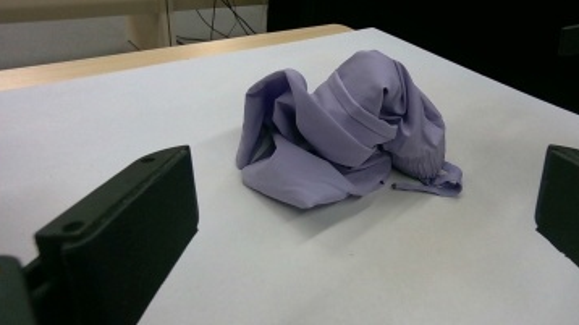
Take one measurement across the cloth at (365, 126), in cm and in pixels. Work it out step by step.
Physical span ≈ 17.5 cm
Endpoints: (242, 139), (441, 119)
Span in the image = √((441 - 242)² + (139 - 119)²) = 200 px
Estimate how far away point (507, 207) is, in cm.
32.6
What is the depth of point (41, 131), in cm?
30.9
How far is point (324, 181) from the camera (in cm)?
26.9
